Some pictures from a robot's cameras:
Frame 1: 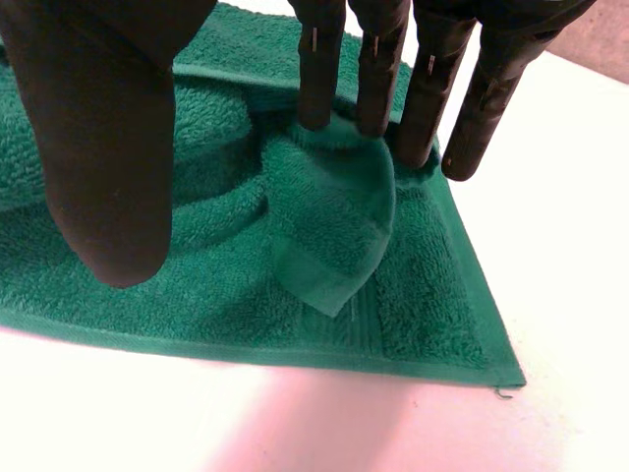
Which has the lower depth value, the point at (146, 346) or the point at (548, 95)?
the point at (146, 346)

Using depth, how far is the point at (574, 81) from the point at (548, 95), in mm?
98 mm

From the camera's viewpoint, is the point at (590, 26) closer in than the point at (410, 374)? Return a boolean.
false

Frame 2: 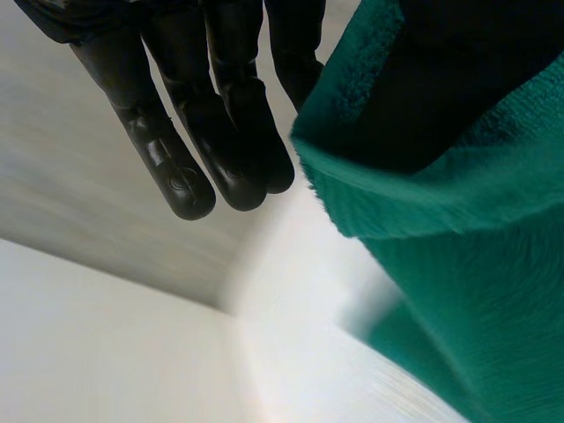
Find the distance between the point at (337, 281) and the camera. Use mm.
411 mm

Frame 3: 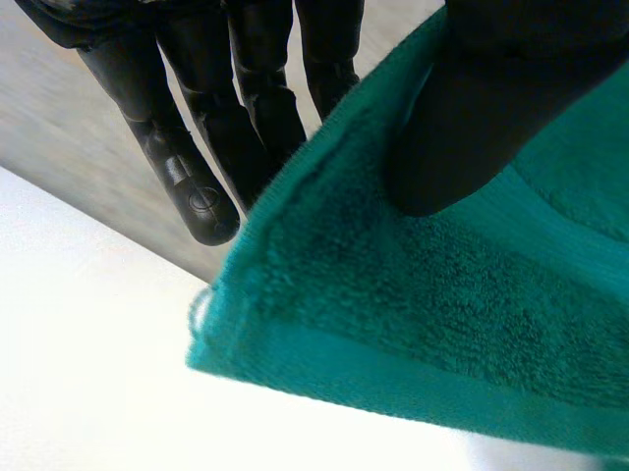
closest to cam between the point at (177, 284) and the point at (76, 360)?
the point at (76, 360)

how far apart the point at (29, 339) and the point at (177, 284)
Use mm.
226 mm

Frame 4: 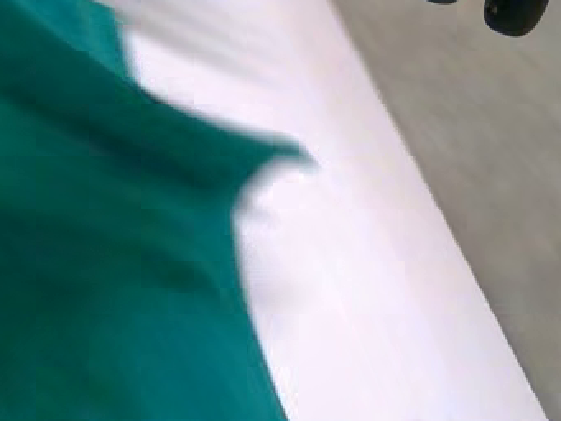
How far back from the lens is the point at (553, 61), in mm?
617 mm

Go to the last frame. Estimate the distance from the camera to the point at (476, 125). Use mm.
653 mm

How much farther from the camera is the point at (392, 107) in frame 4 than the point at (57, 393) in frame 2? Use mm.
329 mm

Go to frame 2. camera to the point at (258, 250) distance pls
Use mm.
676 mm

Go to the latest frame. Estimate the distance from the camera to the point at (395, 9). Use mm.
720 mm

